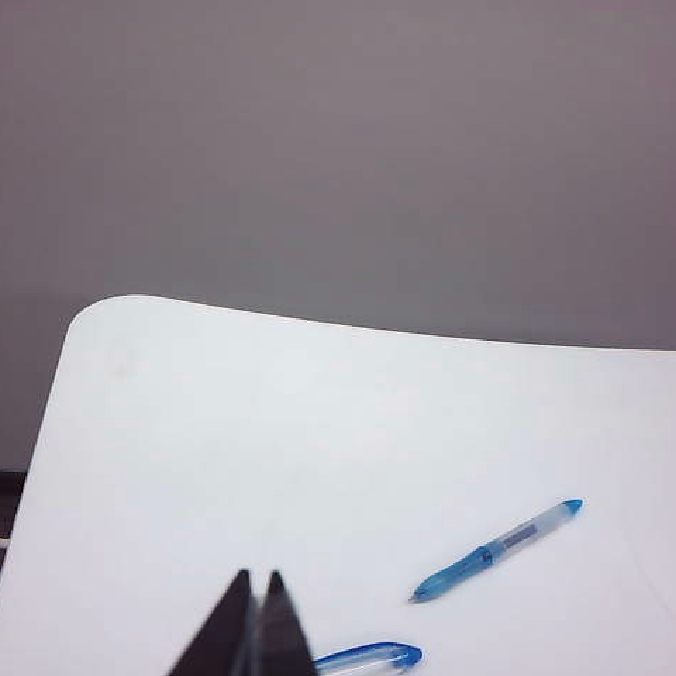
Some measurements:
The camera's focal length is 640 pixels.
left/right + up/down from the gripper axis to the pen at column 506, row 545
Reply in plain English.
To line the gripper up with the pen at column 506, row 545 in its own frame, it should move 11.0 cm to the right and 18.9 cm down.
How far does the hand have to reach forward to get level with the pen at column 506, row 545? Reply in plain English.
The gripper's remaining advance to be level with the pen at column 506, row 545 is 18.8 cm.
